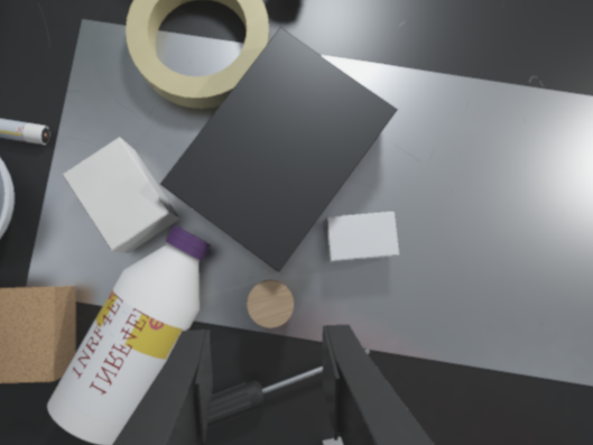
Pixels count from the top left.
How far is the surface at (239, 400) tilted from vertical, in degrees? 82
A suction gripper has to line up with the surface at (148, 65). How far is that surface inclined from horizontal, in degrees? 0
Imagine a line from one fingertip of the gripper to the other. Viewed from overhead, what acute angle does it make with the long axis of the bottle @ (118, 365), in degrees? 60
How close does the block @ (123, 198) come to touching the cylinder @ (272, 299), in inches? 3.1
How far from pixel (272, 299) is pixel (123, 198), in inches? 4.9
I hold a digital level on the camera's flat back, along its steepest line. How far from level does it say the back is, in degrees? 6
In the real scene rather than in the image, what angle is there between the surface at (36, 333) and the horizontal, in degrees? 0
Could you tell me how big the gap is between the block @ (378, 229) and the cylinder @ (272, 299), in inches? 1.4
